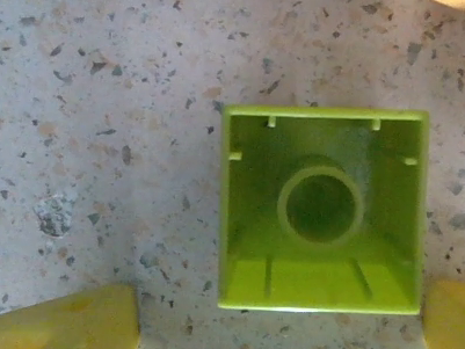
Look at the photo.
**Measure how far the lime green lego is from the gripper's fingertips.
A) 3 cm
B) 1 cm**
A

